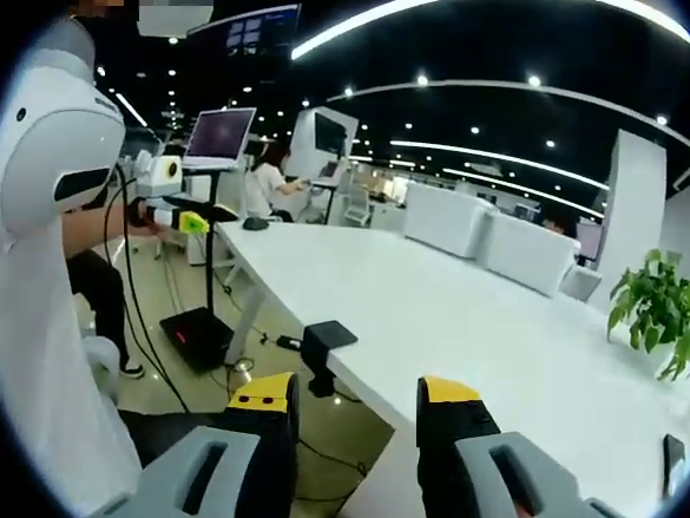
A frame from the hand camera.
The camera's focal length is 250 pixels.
- distance camera the small black clamp fixture @ (326,348)
In cm, please.
- 27.1 centimetres
- Along the viewing direction, how far away is the long white worktop @ (468,315), in cm?
- 44.4 centimetres
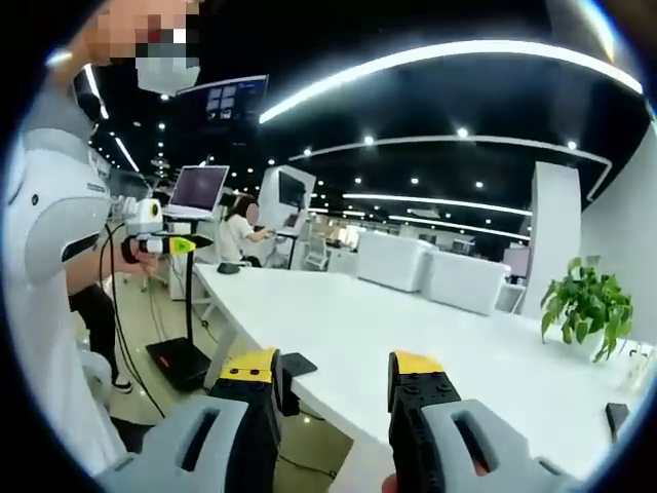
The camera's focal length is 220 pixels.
- distance camera the desk @ (411,329)
In cm, please.
- 53.2 centimetres
- Along the viewing direction, how far away is point (229,224), in cm?
- 177.2 centimetres
